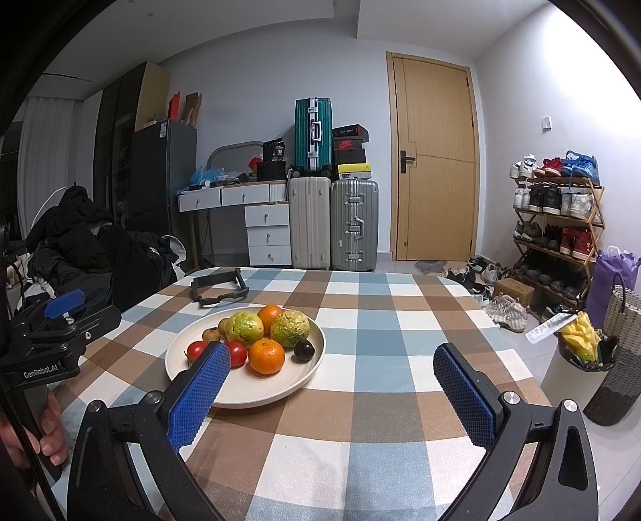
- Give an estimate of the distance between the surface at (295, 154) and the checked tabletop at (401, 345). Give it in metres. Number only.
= 1.76
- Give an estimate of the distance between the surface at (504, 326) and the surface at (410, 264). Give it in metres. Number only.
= 1.26
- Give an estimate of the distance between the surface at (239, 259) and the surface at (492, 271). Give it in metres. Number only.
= 2.28
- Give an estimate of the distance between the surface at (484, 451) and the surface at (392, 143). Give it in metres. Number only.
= 2.38
